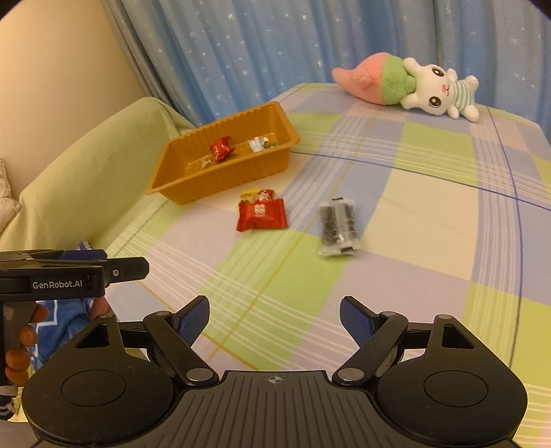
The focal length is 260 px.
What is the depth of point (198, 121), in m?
1.29
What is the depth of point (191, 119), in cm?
129.4
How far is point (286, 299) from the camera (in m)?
0.28
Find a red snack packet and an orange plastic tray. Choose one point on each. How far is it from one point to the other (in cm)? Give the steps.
Red snack packet: pixel (259, 215), depth ≈ 34.4 cm
Orange plastic tray: pixel (259, 165), depth ≈ 41.0 cm
Gap across the image ≈ 8.9 cm
Depth gap = 41.0 - 34.4 = 6.6 cm
Distance = √(gap across the image² + depth gap²) = √(8.9² + 6.6²) = 11.1 cm
